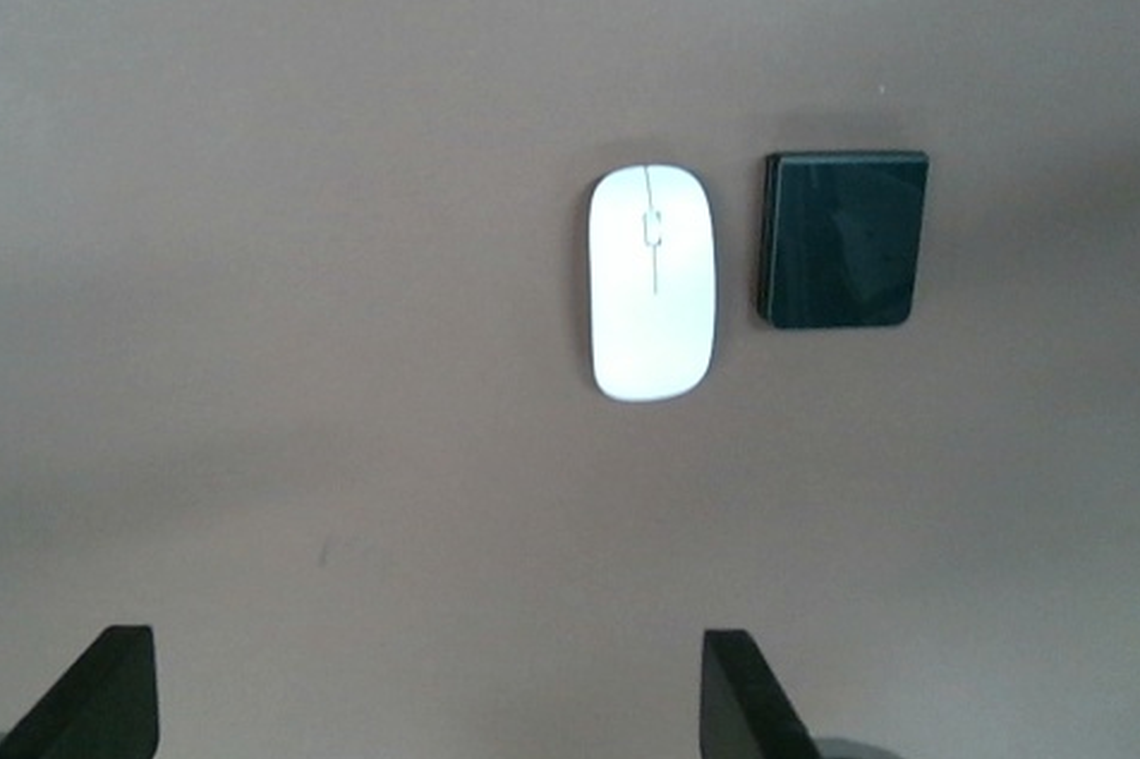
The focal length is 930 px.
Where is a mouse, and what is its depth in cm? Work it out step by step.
Pixel: (647, 281)
Endpoints: (652, 166), (652, 401)
Apparent span = 401 − 166 = 235 px
Physical span ≈ 11.0 cm
Depth = focal length × physical span / apparent span = 930 × 11.0 / 235 = 43.5 cm
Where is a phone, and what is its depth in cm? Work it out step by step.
Pixel: (844, 238)
Endpoints: (843, 152), (843, 326)
Apparent span = 326 − 152 = 174 px
Physical span ≈ 8.3 cm
Depth = focal length × physical span / apparent span = 930 × 8.3 / 174 = 44.4 cm
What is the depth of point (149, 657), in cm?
15.4
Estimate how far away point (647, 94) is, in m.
0.421
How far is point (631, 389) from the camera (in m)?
0.439
